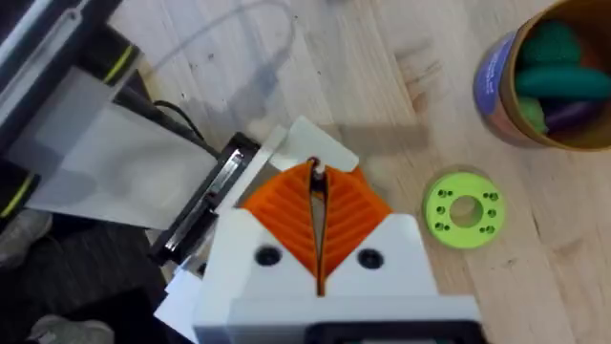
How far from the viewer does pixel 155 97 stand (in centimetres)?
42.0

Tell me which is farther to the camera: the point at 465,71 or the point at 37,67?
the point at 465,71

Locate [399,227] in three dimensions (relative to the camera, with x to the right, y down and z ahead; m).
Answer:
(0.033, 0.022, 0.128)

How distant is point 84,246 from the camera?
162.1cm

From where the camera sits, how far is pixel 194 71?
0.415 m

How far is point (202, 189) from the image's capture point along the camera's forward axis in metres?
0.226

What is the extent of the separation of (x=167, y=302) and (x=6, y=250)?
177.8 cm

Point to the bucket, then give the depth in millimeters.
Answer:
[496,81], 331 millimeters

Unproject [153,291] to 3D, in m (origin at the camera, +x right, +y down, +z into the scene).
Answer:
(-0.731, 0.584, 1.631)

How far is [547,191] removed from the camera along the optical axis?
41.1 centimetres

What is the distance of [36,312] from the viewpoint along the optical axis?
1.667 metres

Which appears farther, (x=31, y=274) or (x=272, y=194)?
(x=31, y=274)

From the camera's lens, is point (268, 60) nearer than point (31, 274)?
Yes

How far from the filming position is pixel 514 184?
41.1 cm

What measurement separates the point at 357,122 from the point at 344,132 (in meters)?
0.019

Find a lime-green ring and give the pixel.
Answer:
[462, 210]

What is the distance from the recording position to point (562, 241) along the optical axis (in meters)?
0.416

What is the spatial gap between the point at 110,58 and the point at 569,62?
390mm

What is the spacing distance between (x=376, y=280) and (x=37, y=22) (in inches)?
5.45
